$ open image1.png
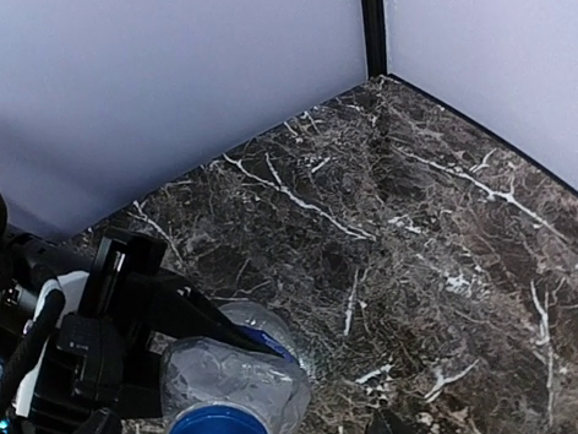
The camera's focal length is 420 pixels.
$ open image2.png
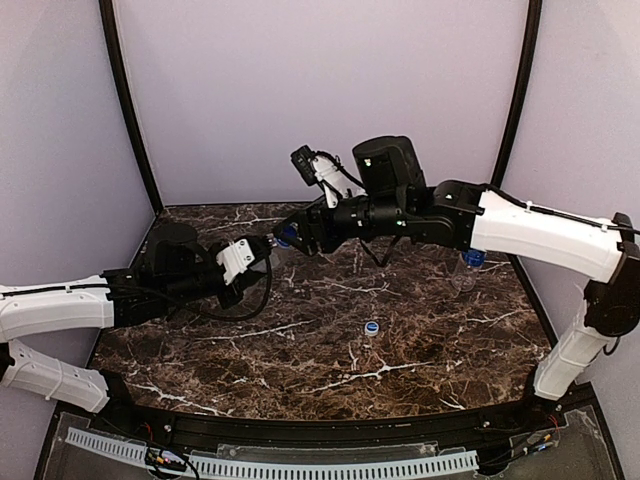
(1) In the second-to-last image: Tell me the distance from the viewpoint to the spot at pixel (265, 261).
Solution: The camera is 51.1cm from the spot at pixel (265, 261).
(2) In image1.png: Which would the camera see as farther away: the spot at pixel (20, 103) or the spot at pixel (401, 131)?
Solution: The spot at pixel (401, 131) is further.
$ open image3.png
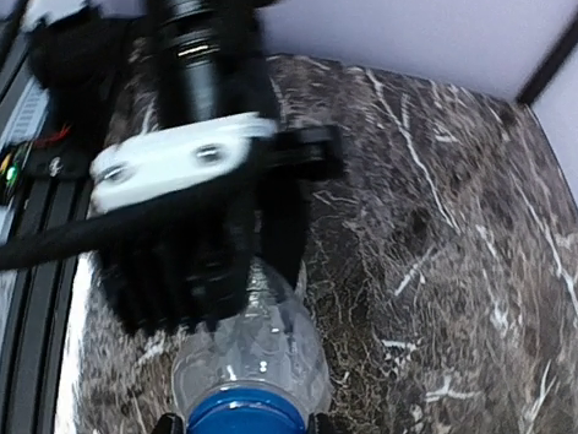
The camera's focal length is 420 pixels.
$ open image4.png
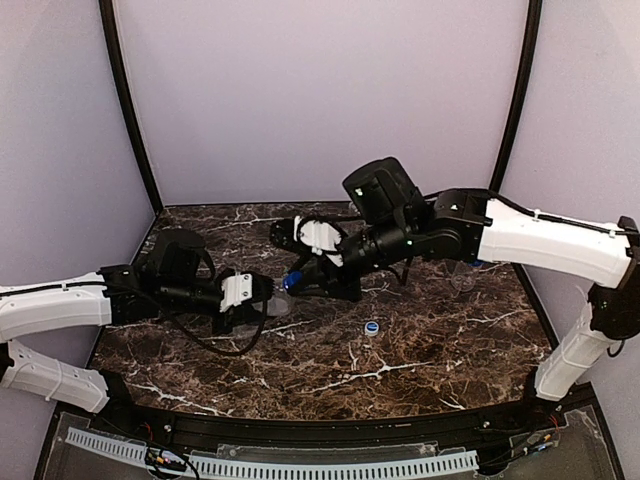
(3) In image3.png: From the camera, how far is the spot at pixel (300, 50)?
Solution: It's roughly 63.7cm from the lens.
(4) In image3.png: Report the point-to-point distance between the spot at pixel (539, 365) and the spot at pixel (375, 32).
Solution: Best guess: 52.8cm.
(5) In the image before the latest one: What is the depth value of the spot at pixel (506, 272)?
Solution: I'd say 47.8cm.
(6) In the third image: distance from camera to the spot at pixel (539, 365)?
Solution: The depth is 42.1cm.
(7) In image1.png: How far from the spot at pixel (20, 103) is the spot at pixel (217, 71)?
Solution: The distance is about 30.4cm.
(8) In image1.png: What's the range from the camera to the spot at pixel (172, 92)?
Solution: 60.5cm or so.
